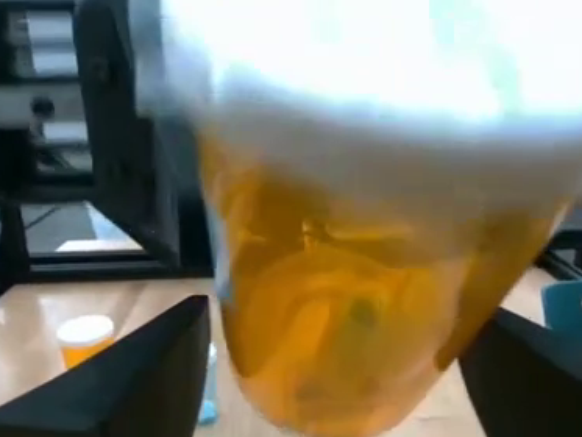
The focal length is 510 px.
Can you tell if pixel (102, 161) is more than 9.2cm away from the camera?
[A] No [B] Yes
[B]

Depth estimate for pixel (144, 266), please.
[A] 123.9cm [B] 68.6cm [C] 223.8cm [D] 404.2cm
[B]

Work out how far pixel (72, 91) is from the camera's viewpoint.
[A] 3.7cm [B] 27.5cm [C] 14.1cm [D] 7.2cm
[C]

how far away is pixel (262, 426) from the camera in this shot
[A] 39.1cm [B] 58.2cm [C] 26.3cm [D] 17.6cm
[A]

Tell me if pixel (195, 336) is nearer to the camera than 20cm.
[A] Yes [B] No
[A]

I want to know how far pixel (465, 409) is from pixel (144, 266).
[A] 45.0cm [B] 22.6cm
[A]

